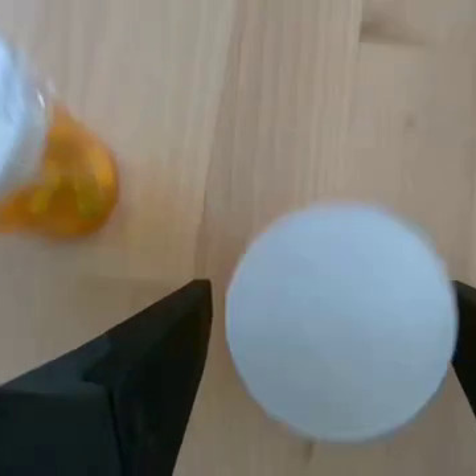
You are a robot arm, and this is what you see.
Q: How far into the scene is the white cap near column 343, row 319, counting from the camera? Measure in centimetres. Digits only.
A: 7.7
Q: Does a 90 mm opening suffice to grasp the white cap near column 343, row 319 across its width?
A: yes
